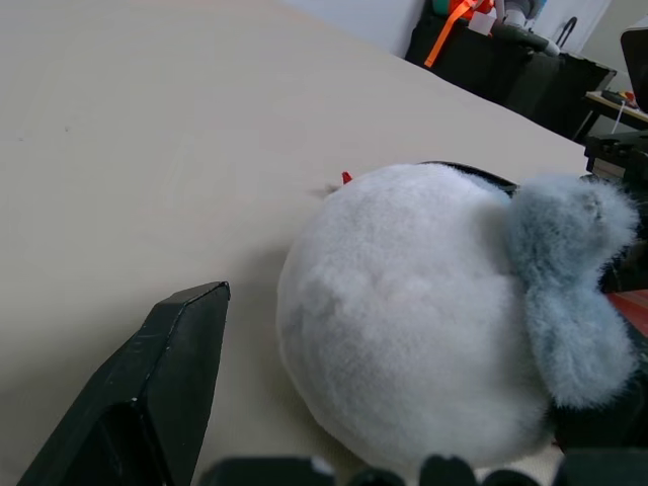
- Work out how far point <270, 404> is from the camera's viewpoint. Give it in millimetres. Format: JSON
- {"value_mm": 95}
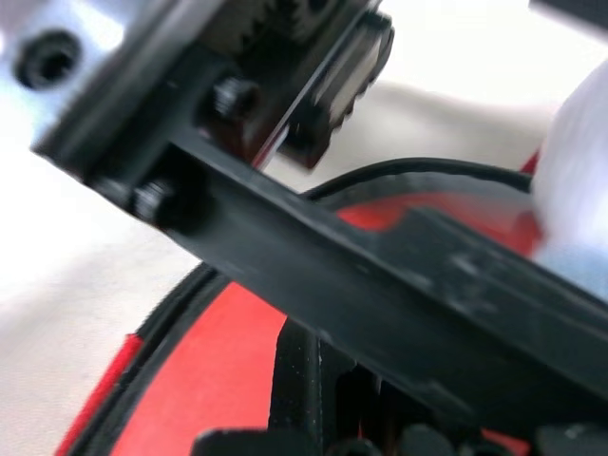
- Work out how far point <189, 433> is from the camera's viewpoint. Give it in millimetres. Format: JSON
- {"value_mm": 91}
